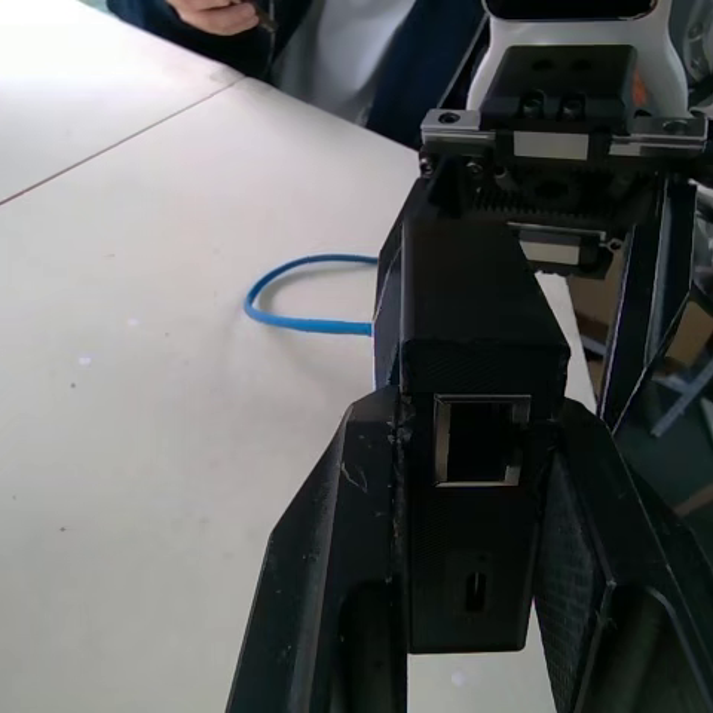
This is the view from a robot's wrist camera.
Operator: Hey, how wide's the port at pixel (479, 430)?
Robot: Maybe 1 centimetre.
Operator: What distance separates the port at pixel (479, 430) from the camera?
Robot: About 8 centimetres from the camera.
